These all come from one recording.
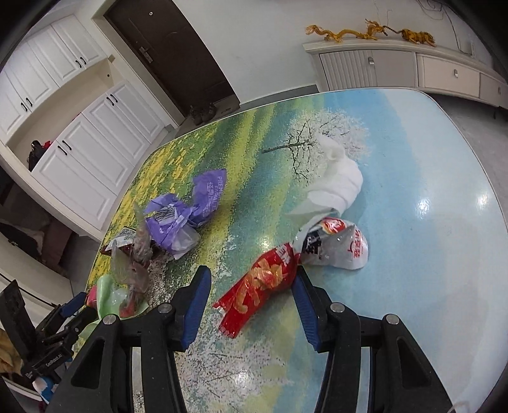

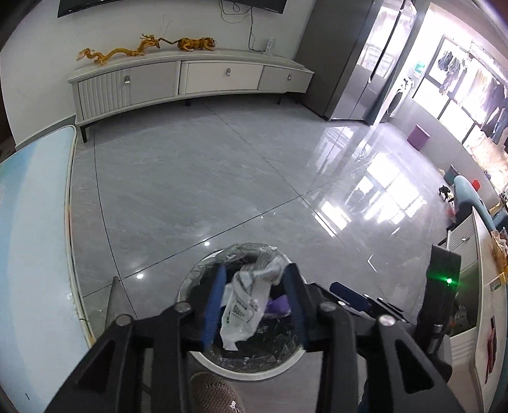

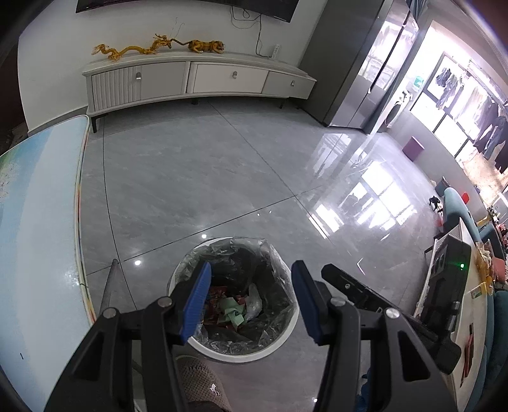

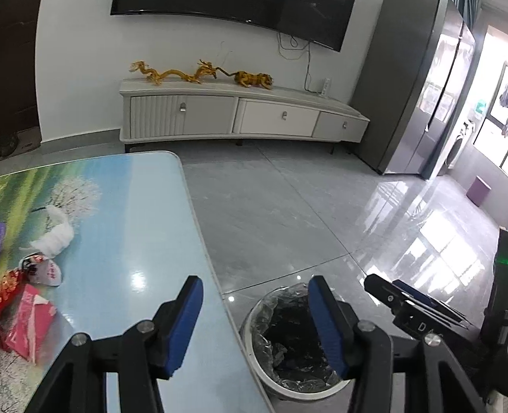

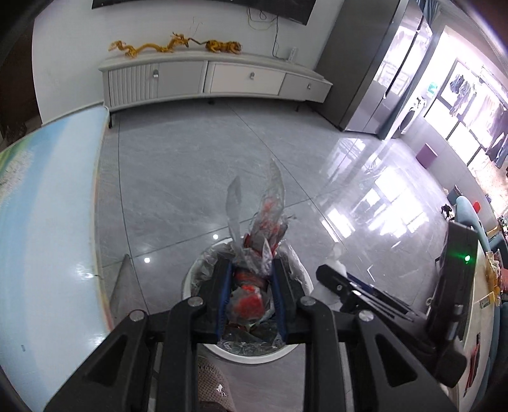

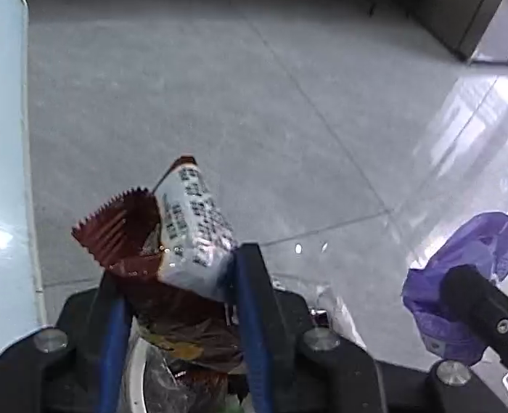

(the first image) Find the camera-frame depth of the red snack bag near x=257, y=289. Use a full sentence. Seen from the camera, the red snack bag near x=257, y=289 lies at a depth of 108 millimeters.
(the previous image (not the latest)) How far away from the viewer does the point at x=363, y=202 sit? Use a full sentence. In camera coordinates, the point at x=363, y=202 has a depth of 1047 millimeters.
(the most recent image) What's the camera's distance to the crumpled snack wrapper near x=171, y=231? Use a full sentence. The range from the camera to the crumpled snack wrapper near x=171, y=231 is 114 millimeters.
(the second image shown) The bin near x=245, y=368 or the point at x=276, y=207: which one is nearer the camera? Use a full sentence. In the comparison between the bin near x=245, y=368 and the point at x=276, y=207, the closer to the camera is the bin near x=245, y=368.
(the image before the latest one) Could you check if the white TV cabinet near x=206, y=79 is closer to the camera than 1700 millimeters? Yes
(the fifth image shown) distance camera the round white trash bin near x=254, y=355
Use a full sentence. The range from the camera to the round white trash bin near x=254, y=355 is 268 millimeters.
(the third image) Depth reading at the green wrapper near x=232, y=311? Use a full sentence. The distance from the camera to the green wrapper near x=232, y=311 is 427 millimeters.
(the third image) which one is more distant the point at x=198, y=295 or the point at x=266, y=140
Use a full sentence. Comparing the point at x=198, y=295 with the point at x=266, y=140, the object at greater depth is the point at x=266, y=140.
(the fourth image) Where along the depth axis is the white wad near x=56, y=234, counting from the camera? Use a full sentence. From where the picture was taken, the white wad near x=56, y=234 is about 199 millimeters away.
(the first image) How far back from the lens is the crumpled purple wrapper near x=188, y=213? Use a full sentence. The camera sees the crumpled purple wrapper near x=188, y=213 at a depth of 174 millimeters.
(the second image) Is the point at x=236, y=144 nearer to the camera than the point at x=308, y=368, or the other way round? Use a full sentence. Of the point at x=308, y=368 and the point at x=236, y=144, the shallower in depth is the point at x=308, y=368.
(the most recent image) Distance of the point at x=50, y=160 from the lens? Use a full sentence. From where the picture was taken, the point at x=50, y=160 is about 803 millimeters away.
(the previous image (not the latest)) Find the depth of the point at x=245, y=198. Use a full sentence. The point at x=245, y=198 appears at a camera distance of 818 millimeters.
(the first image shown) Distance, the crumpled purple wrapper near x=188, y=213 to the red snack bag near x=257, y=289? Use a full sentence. A straight line from the crumpled purple wrapper near x=188, y=213 to the red snack bag near x=257, y=289 would be 102 millimeters long.
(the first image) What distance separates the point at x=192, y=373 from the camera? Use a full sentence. The range from the camera to the point at x=192, y=373 is 116 millimeters.
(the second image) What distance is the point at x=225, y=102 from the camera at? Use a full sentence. The camera sees the point at x=225, y=102 at a depth of 1410 millimeters.
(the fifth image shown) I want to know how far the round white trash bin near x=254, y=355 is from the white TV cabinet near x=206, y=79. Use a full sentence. The actual distance between the round white trash bin near x=254, y=355 and the white TV cabinet near x=206, y=79 is close to 1322 millimeters.
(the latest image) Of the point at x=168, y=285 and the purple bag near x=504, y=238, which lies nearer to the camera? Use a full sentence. Looking at the point at x=168, y=285 and the purple bag near x=504, y=238, what sits nearer the lens is the point at x=168, y=285.
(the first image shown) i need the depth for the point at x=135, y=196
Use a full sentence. The range from the camera to the point at x=135, y=196 is 328 millimeters.
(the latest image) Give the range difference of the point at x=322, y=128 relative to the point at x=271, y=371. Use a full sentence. The point at x=322, y=128 is more remote from the camera than the point at x=271, y=371 by 1056 millimeters.
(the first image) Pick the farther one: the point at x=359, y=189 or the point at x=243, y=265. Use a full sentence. Comparing how far the point at x=359, y=189 and the point at x=243, y=265 are from the camera, the farther is the point at x=243, y=265.
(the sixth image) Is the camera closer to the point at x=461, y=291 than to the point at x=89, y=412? No
